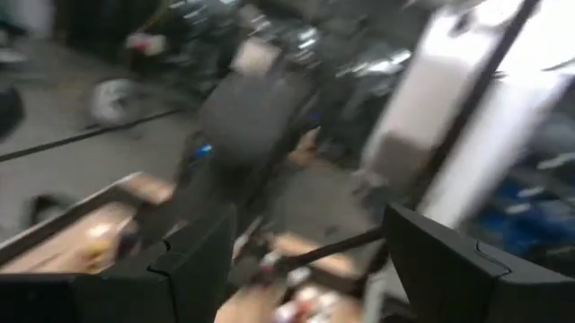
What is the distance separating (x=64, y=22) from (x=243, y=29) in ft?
9.054

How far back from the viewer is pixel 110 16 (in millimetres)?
4378

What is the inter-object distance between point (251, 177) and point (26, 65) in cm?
469.6

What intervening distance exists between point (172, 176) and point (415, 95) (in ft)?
11.430

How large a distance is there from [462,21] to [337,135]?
122.89 inches

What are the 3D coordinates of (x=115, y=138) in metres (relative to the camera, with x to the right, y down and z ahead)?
(-1.802, -0.266, 2.994)

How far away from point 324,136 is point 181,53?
128.63 inches

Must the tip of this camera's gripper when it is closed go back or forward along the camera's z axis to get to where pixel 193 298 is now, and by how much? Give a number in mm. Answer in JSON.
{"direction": "back", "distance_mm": 42}

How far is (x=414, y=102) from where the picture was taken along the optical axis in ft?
13.950

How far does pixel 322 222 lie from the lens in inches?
117.09

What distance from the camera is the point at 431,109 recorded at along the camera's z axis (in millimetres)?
4194

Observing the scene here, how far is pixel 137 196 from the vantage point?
810 mm

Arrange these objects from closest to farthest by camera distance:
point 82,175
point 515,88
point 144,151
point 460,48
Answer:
point 82,175 → point 144,151 → point 515,88 → point 460,48

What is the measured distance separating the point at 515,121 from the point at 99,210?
4457mm

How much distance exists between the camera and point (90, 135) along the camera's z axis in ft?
9.287

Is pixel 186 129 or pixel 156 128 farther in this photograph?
pixel 186 129

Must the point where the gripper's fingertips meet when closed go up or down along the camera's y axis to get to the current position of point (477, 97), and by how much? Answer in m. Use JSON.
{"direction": "up", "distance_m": 0.163}

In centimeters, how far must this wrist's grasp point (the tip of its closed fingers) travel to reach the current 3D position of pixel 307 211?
303.6

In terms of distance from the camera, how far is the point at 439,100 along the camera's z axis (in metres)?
4.147

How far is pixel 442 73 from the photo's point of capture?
13.488ft

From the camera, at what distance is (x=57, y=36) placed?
4431 mm

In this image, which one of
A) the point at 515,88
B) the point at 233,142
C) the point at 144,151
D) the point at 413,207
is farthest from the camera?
the point at 515,88

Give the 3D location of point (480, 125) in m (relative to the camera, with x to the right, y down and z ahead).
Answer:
(2.528, -0.519, 3.819)

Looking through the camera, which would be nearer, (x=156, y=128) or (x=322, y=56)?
(x=156, y=128)

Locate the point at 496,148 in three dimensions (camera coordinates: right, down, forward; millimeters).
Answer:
(2694, -206, 3747)

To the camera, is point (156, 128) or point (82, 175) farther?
point (156, 128)

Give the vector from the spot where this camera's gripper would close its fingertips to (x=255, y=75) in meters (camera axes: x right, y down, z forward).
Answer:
(-0.038, -0.092, 0.130)
